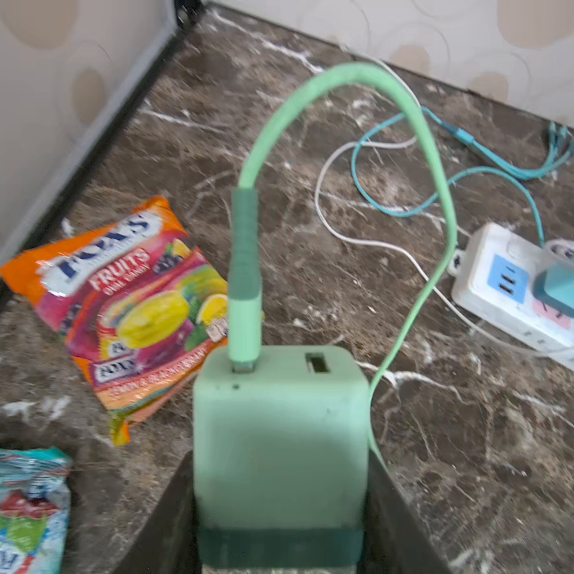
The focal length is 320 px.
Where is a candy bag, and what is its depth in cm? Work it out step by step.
Location: (123, 288)
Opposite edges: (84, 234), (184, 383)
Size in the image = √((184 - 84)² + (383 - 234)²) = 179 px
Real size ≈ 13.9 cm
Distance from the camera = focal length · real size / size in the image = 320 · 13.9 / 179 = 24.8 cm
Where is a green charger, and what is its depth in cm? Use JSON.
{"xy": [282, 401], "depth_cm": 7.0}
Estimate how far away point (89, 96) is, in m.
0.367
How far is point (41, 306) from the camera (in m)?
0.239
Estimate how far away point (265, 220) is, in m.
0.313
